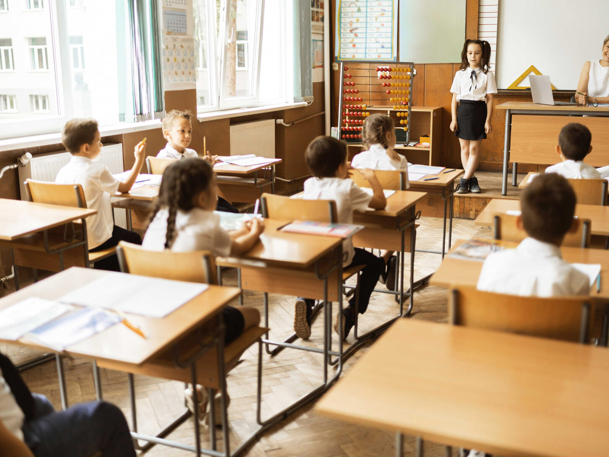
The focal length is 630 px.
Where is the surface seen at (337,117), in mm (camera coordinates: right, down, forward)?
(414, -1388, 7790)

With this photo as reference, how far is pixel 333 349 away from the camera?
3226mm

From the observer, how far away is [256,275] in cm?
277

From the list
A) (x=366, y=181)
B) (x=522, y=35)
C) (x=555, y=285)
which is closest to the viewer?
(x=555, y=285)

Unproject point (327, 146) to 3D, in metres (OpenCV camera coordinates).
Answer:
(0.11, -0.38, 2.92)

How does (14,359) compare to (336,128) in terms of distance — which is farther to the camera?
(336,128)

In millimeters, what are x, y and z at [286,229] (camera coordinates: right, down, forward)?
(-76, 6, 2586)

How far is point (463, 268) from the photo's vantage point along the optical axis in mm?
2141

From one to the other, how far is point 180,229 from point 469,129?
14.0 feet

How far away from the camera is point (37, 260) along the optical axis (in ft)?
10.5

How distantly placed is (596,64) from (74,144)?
4.68 metres

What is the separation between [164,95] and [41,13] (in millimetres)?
1082

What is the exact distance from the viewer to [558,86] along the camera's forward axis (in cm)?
665

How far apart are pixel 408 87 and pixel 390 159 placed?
3.57 m

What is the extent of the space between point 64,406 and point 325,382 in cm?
110

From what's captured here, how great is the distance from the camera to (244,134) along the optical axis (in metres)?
6.24

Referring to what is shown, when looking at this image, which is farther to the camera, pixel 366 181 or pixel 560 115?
pixel 560 115

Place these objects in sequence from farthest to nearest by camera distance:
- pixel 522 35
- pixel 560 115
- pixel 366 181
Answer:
1. pixel 522 35
2. pixel 560 115
3. pixel 366 181

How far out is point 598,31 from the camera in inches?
252

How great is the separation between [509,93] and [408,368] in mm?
6026

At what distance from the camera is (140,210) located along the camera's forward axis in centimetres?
383

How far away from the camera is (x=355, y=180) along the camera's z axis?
3588 mm
